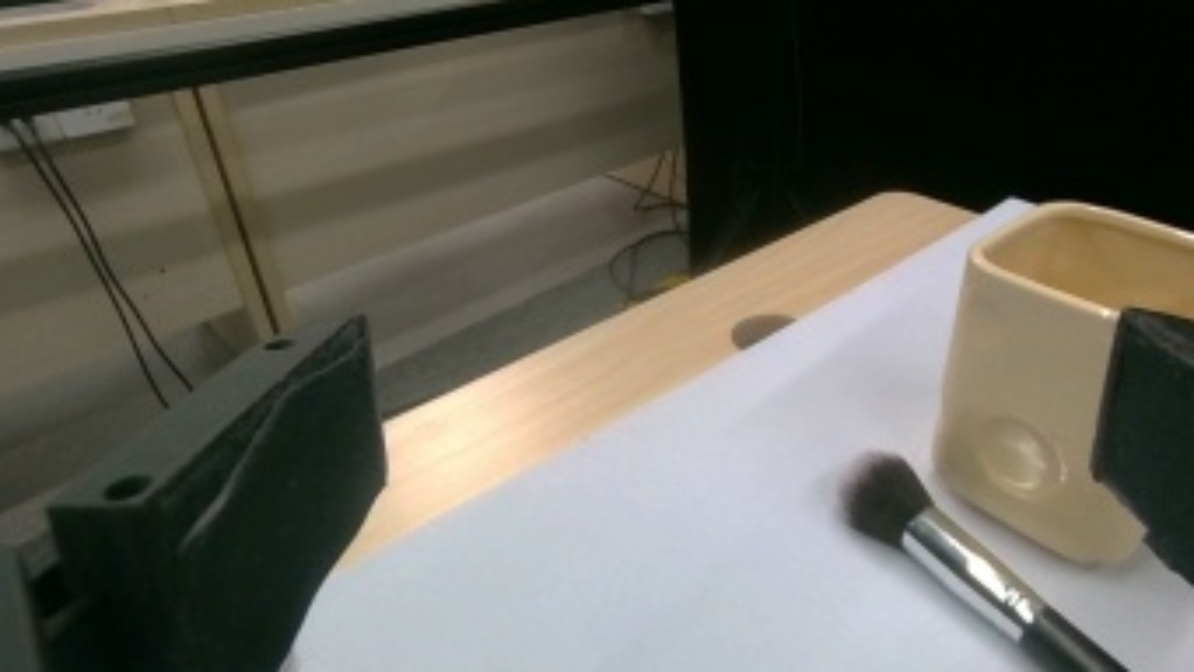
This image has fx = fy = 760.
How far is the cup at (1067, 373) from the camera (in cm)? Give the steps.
Physical size: about 12.8 cm
Opposite edges: (996, 517), (1143, 223)
Apparent size = sqrt((1143 - 996)^2 + (517 - 223)^2) = 329 px
Distance = focal length * physical size / apparent size = 760 * 12.8 / 329 = 29.6 cm
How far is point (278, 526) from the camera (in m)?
0.071
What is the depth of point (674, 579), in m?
0.286
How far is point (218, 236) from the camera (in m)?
1.245
